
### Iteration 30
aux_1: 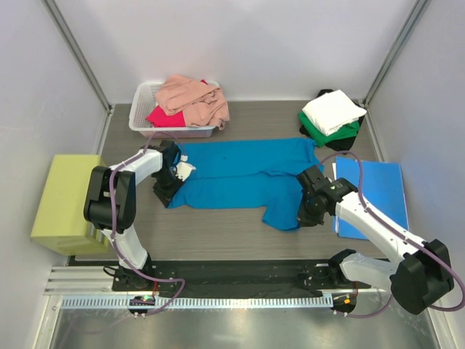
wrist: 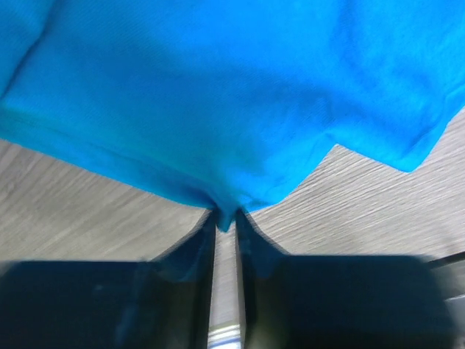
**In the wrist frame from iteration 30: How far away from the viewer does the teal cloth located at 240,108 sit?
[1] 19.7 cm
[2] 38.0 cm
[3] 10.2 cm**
3

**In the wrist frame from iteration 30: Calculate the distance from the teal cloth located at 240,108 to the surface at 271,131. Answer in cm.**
1.5 cm.


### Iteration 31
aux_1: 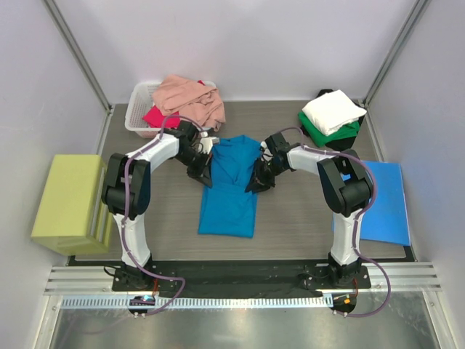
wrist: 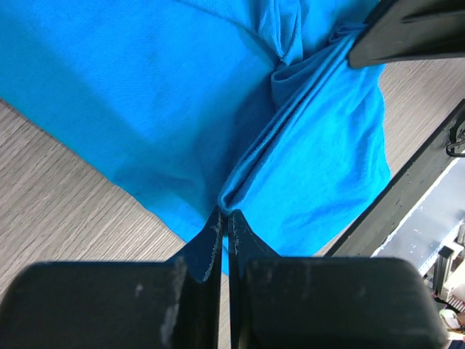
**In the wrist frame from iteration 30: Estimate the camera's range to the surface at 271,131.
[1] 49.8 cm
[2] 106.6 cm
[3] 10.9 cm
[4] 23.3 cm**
3

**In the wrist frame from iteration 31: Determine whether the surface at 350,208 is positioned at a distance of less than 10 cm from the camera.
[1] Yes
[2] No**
2

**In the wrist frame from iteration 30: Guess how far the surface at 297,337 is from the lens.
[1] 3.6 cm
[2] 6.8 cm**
1

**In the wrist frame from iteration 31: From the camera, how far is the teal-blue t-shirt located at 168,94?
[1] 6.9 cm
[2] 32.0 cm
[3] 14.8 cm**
3

